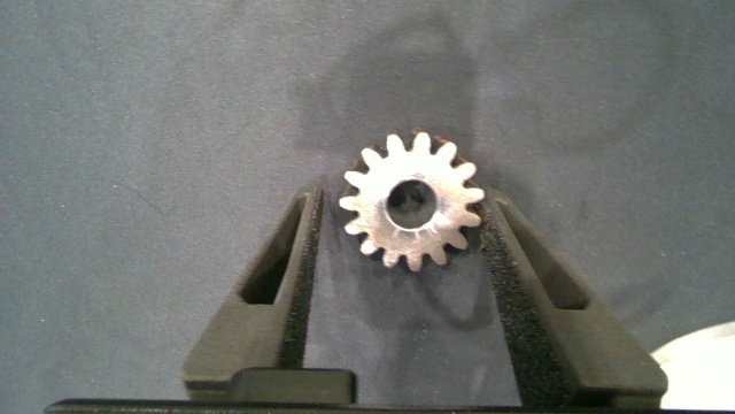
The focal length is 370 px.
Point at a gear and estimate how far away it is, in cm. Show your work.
Position in the image: (417, 167)
Endpoints: (403, 255), (420, 132)
Apparent size = sqrt((420 - 403)^2 + (255 - 132)^2) = 124 px
True size ≈ 4.1 cm
Depth = focal length * true size / apparent size = 370 * 4.1 / 124 = 12.2 cm
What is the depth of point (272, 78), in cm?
13.0
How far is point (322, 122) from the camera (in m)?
0.133
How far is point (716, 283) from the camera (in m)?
0.144
